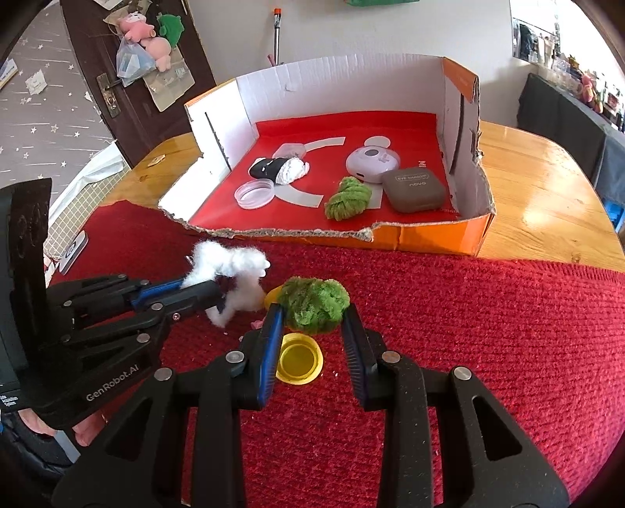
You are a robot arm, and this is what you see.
Q: What's the difference between how far pixel x=483, y=248 is and how far the soft green ball located at x=314, y=302 is from the camera? Tell me briefly.
A: Roughly 0.050 m farther from the camera.
Q: How far from the camera would you say pixel x=325, y=455 is? Tell me briefly.
A: Its depth is about 0.095 m.
Q: the depth at pixel x=306, y=325? Tell me briefly.
A: That's 0.105 m.
Q: Pixel x=283, y=88 is how far from the camera? Tell me briefly.
A: I'd estimate 0.271 m.
Q: quick q: pixel x=191, y=170 under 0.14 m from the cam? True or false?
A: false
Q: Estimate the true distance between the soft green ball located at x=314, y=302 and pixel x=191, y=170. Tell me briefly.
A: approx 0.217 m
Q: Using depth, how far is pixel x=283, y=88 from pixel x=278, y=190? Tell me briefly.
A: approx 0.159 m
